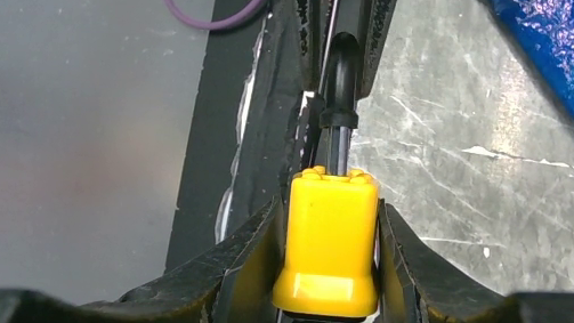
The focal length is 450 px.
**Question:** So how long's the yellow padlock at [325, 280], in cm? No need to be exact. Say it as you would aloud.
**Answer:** three centimetres

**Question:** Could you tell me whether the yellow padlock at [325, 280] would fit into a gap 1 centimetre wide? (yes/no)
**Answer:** no

